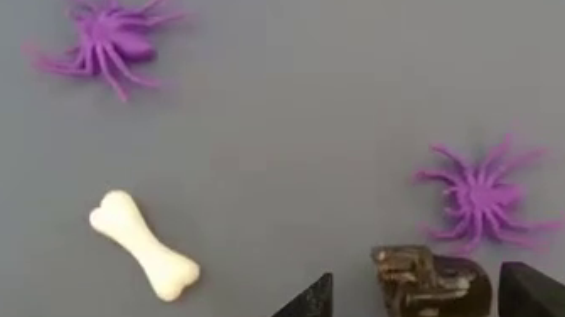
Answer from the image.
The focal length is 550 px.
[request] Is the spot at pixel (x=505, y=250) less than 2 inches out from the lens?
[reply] nope
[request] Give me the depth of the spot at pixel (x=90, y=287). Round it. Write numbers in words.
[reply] four inches
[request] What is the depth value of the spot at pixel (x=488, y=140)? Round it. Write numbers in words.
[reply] five inches
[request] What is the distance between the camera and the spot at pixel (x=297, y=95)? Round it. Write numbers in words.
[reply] five inches
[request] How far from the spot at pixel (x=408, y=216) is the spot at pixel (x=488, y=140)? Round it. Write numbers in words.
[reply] one inch
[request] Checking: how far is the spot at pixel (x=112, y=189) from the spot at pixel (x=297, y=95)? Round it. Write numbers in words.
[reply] two inches
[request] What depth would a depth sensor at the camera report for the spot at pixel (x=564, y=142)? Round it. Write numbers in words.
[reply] five inches
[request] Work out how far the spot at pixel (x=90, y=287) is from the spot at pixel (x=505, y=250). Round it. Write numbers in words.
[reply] three inches
